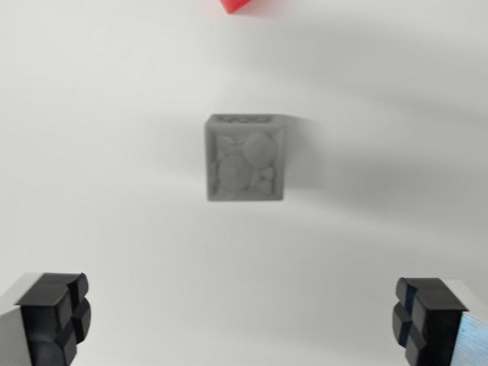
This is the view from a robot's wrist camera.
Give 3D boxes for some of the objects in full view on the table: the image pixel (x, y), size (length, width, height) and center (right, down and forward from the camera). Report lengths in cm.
- gray cube: [245, 152]; [5.3, 5.2, 5.3]; [0.2, -2.1, 28.3] cm

